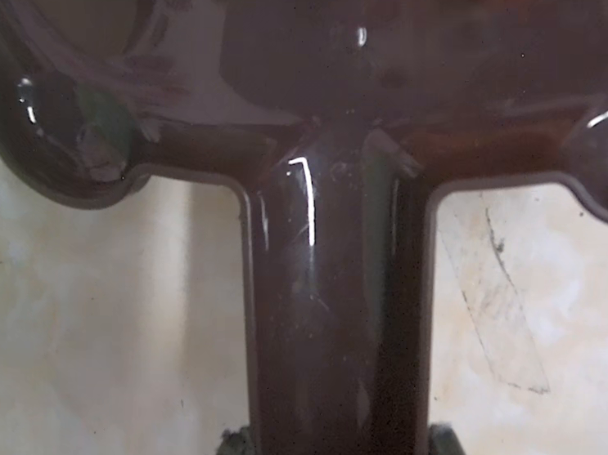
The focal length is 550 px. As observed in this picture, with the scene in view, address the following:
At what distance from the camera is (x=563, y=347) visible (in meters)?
0.132

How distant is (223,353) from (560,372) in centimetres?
8.5

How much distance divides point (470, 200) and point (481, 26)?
0.161 ft

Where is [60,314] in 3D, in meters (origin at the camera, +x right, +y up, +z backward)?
(-0.066, -0.021, -0.158)

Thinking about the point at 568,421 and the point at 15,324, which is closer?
the point at 568,421

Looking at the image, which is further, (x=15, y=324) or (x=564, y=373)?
(x=15, y=324)

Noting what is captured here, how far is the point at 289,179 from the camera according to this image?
3.19 inches

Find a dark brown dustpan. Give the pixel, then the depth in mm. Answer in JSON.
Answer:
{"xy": [335, 70], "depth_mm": 86}

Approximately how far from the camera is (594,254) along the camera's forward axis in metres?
0.123

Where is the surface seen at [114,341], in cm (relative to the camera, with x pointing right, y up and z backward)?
(-5.1, -2.8, -15.8)

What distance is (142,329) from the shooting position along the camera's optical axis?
15.5 cm

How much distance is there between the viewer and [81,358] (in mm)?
162

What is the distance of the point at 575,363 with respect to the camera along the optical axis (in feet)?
0.435

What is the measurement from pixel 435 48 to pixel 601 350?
3.41 inches

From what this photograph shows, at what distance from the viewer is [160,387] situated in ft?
0.526

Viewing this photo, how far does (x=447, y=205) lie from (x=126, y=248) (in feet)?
0.271

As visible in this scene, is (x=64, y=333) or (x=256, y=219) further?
(x=64, y=333)

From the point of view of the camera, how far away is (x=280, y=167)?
81 mm
